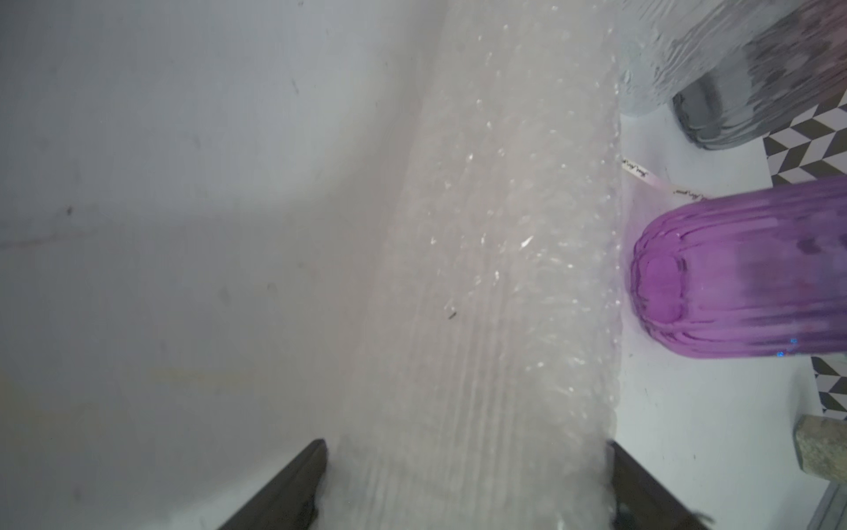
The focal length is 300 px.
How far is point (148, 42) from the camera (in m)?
0.106
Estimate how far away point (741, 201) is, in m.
0.179
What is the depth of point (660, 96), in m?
0.223
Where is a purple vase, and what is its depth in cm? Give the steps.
Position in the image: (739, 269)
Opposite edges: (736, 195), (741, 356)
Size in pixels = sqrt((741 - 736)^2 + (356 - 195)^2) = 161 px
Real size: about 9.3 cm
Depth = focal length * real size / size in pixels = 300 * 9.3 / 161 = 17.3 cm
